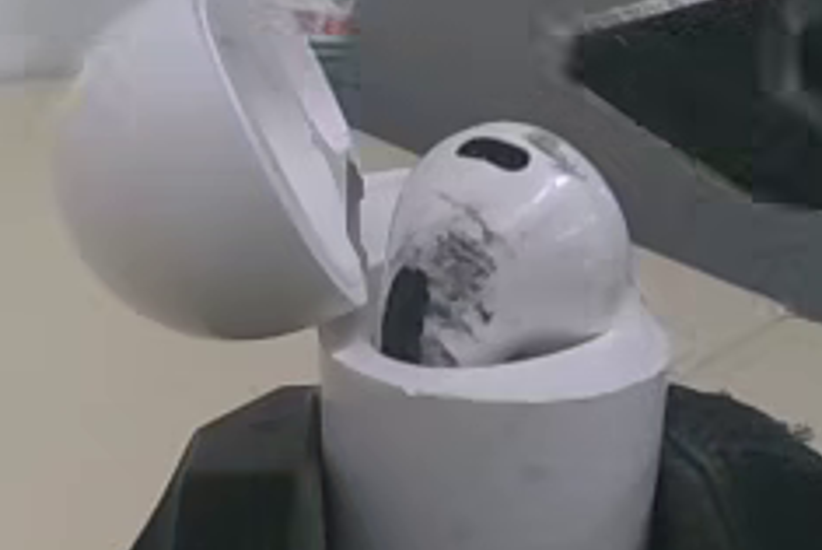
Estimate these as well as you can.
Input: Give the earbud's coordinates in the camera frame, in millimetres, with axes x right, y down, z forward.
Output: (8, -4, 75)
